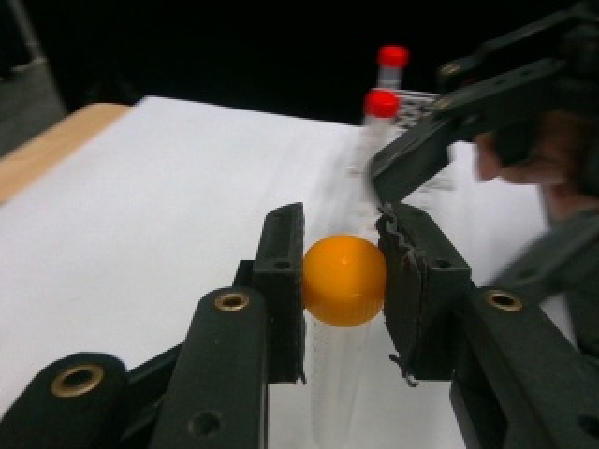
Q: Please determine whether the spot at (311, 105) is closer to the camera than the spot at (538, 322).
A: no
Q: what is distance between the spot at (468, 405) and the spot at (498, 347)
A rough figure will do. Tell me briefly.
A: The real-world distance between the spot at (468, 405) and the spot at (498, 347) is approximately 16 millimetres.
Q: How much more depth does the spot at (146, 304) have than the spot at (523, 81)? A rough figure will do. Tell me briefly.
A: The front-to-back separation from the spot at (523, 81) back to the spot at (146, 304) is 143 millimetres.
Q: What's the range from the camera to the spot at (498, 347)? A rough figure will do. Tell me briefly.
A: The camera is separated from the spot at (498, 347) by 60 millimetres.
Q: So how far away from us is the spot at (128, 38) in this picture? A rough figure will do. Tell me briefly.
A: From the viewpoint of this photo, the spot at (128, 38) is 1241 millimetres away.
